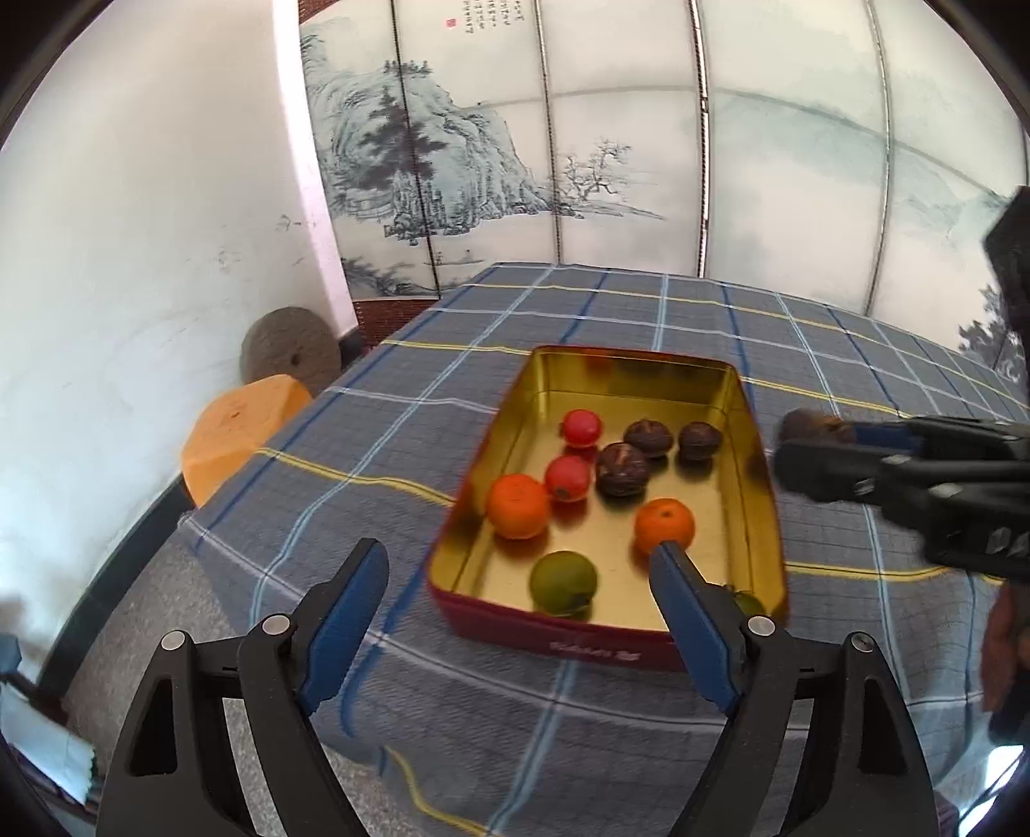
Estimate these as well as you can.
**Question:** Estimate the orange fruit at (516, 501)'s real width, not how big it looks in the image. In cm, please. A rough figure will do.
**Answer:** about 4 centimeters

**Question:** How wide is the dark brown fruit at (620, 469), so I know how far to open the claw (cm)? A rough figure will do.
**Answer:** about 4 centimeters

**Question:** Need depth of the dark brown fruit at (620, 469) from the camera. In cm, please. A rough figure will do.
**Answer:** about 26 centimeters

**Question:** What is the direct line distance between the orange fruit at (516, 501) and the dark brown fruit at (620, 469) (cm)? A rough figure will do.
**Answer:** about 8 centimeters

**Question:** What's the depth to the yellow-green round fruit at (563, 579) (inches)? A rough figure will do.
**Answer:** about 7 inches

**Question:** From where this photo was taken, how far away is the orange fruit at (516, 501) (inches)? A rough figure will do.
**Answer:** about 9 inches

